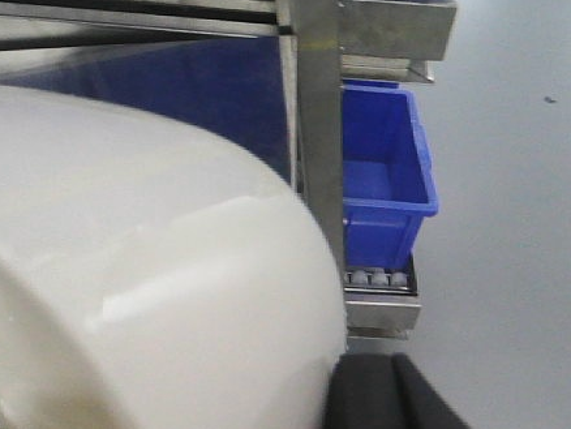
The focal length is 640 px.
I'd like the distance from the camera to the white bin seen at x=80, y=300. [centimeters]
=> I'd say 7.2 cm.
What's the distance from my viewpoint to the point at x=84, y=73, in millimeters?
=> Its depth is about 656 mm.
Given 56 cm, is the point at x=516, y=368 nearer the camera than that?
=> nope
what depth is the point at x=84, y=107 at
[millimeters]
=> About 110 mm.
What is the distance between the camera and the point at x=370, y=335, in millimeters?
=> About 1248 mm.
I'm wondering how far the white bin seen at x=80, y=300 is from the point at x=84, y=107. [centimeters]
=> Roughly 4.8 cm.
